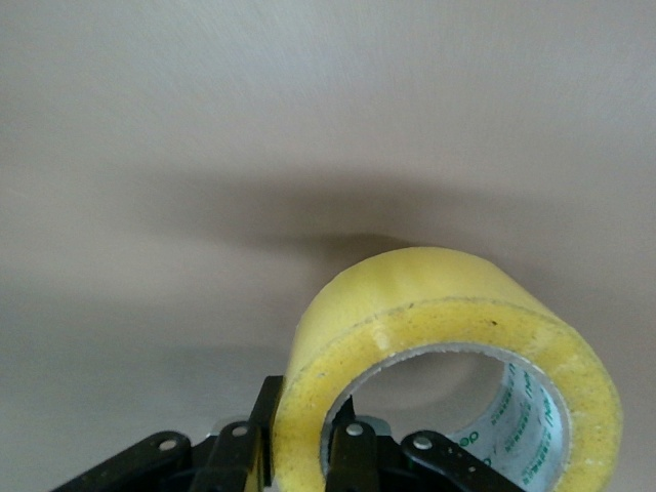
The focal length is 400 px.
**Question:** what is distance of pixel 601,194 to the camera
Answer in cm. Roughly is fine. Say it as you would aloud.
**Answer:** Eighteen centimetres.

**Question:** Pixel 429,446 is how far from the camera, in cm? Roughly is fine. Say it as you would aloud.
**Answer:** Eleven centimetres.

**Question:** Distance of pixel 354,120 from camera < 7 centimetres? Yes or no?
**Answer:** No.

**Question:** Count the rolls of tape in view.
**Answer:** One roll

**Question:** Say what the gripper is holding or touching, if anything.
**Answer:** The gripper is holding a roll of yellow tape by its side.

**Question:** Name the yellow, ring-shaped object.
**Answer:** A roll of tape

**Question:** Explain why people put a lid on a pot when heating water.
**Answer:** A lid traps heat and steam so the water boils faster.

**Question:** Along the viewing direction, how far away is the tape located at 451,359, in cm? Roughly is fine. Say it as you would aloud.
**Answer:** Twenty centimetres.

